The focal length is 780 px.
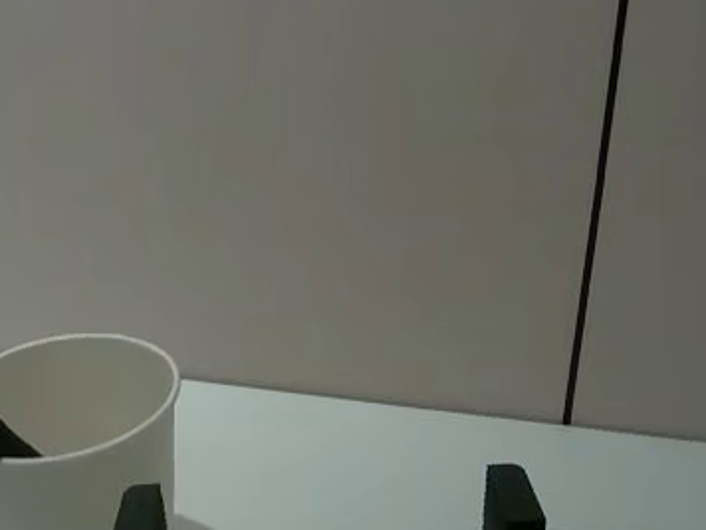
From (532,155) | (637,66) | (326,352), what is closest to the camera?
(637,66)

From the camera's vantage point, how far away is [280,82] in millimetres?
415

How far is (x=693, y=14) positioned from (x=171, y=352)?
352 mm

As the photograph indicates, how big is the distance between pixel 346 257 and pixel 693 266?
0.601ft

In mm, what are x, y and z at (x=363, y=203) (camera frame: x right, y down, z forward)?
(5, -34, 434)

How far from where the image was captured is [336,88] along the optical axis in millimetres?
411

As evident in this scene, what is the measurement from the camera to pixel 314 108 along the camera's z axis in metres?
0.417

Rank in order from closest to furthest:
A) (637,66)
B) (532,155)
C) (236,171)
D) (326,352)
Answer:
(637,66)
(532,155)
(236,171)
(326,352)

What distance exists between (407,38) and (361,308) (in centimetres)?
15.7

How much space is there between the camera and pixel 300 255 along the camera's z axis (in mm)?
455

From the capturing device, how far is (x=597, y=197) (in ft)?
1.341

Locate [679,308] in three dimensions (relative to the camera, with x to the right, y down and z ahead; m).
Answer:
(0.172, 0.023, 0.422)

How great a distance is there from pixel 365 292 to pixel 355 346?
1.47 inches

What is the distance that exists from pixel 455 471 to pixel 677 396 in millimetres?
131

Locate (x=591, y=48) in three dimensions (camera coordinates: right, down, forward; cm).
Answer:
(11.3, -10.3, 37.8)

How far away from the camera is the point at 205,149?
17.31 inches

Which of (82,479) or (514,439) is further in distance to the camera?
(514,439)

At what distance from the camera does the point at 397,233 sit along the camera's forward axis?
0.437m

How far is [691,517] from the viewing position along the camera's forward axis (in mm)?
396

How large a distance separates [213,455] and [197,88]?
0.676 ft

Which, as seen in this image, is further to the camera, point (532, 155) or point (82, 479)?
point (532, 155)

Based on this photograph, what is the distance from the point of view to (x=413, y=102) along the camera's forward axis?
40.6 cm

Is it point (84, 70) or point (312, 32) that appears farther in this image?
point (84, 70)
